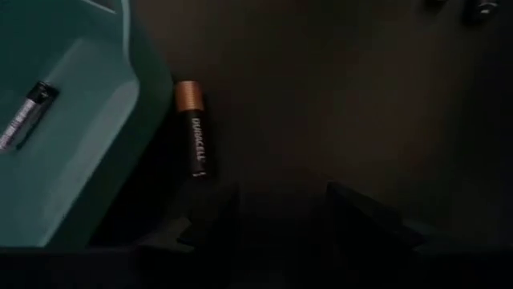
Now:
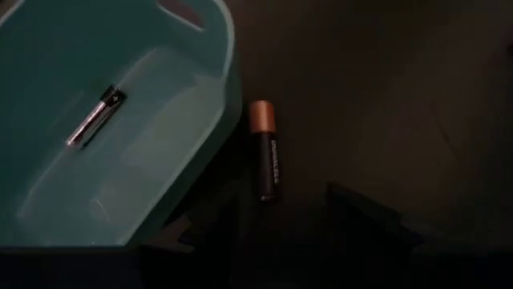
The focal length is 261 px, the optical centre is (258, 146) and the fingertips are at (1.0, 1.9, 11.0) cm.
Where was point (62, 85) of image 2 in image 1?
out of view
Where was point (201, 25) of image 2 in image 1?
[111, 7]
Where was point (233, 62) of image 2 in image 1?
[133, 32]
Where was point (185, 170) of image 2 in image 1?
[106, 152]
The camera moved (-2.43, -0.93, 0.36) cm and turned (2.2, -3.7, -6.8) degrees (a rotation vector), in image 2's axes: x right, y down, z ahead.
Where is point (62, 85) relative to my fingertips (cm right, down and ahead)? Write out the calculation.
Match in image 1: out of view, so can't triangulate
Depth by eye ≈ 14.5 cm
Right of the camera ≈ -11.0 cm
Down from the camera ≈ -3.5 cm
From the fingertips = (right, down, depth) - fingertips = (-11.0, -3.5, 14.5) - (1.0, 1.9, 11.0) = (-12.0, -5.4, 3.5) cm
Between the fingers? no
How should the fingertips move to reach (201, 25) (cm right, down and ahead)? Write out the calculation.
Match in image 1: (111, 7)
Lens distortion: small
Corrected for the turn = (111, 7) rotated by (-2.2, 3.7, 6.8) degrees = (151, 9)
Disparity in x = 151 - 201 = -50 px
Pixels from centre = 151 - 258 = -107 px
Depth = (focal length × move right - pixels from centre × move ahead) / disparity = (261 × (-2.43) - (-107) × 0.36) / (-50) = (-634.23 - (-38.52)) / (-50) = -595.71 / (-50) = 11.9 cm
Right of the camera = (x - centre x) × depth / focal length = (201 - 258) × 11.9 / 261 = -2.6 cm
Down from the camera = (y - centre y) × depth / focal length = (25 - 146) × 11.9 / 261 = -5.5 cm
From the fingertips = (right, down, depth) - fingertips = (-2.6, -5.5, 11.9) - (1.0, 1.9, 11.0) = (-3.6, -7.4, 0.9) cm
Between the fingers? no
